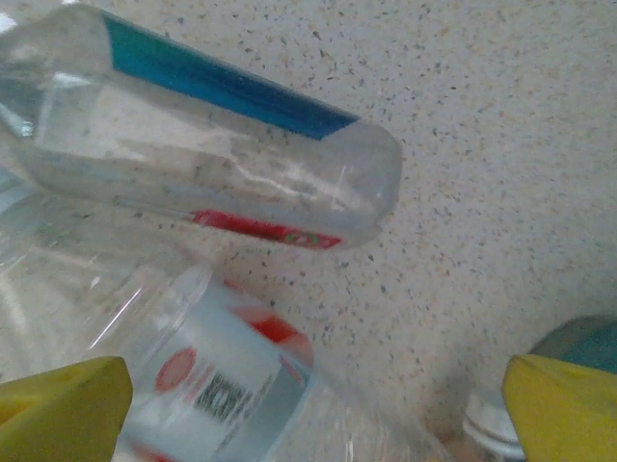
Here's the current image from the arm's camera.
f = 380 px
Aligning the claw with the label at x=264, y=230 in the gripper frame takes 0.7 in left and 0.6 in up.
Aligning the claw with the white cap at x=487, y=423 in the gripper frame takes 3.3 in right and 3.5 in down.
Aligning the claw with the blue-capped bottle at x=119, y=115 in the gripper frame takes 2.2 in left and 2.2 in up.
The camera's distance to the blue-capped bottle at x=119, y=115 comes out to 4.2 in.
Along the camera's viewing axis, the white cap at x=487, y=423 is 7.1 in out.
